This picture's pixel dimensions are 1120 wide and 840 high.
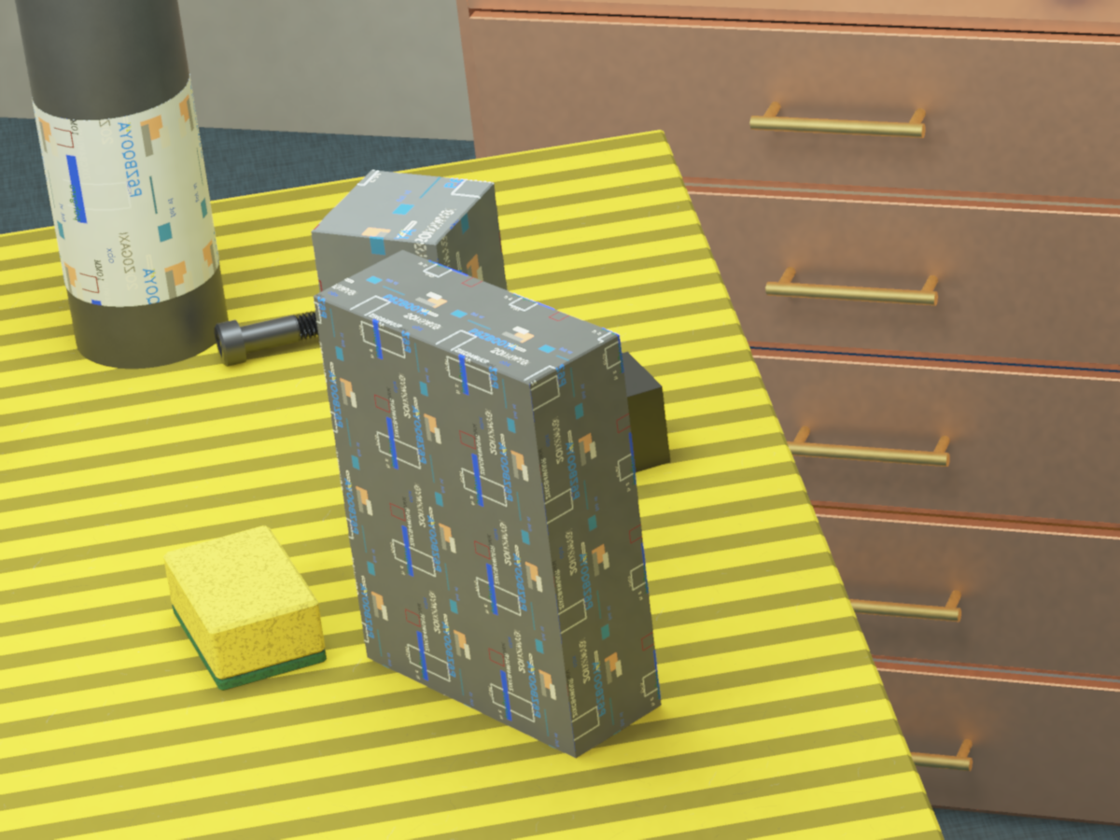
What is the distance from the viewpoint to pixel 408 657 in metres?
2.238

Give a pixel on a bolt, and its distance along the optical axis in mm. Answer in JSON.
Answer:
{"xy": [261, 335], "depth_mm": 2548}

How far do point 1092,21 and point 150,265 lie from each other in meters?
1.069

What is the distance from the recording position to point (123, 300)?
2543mm

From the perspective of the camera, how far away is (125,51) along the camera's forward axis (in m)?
2.473

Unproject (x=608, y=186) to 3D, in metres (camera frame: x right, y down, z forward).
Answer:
(0.029, -0.139, 2.704)

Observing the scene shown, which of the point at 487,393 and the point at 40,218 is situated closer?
the point at 487,393

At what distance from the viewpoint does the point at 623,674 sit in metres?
2.172

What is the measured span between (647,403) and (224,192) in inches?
102.91

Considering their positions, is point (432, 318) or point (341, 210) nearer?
point (432, 318)

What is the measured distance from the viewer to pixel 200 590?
7.451 feet

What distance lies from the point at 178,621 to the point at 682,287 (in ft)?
1.360

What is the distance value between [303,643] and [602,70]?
132.7 centimetres

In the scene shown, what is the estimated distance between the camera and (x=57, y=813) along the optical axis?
7.131 feet

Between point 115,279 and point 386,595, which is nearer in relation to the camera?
point 386,595

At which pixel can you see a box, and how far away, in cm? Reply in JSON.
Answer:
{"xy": [491, 499], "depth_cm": 212.8}

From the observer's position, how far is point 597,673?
2.159 metres

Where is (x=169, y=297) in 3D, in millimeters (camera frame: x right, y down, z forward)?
(-218, -69, 2546)

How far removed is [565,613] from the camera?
2.130m
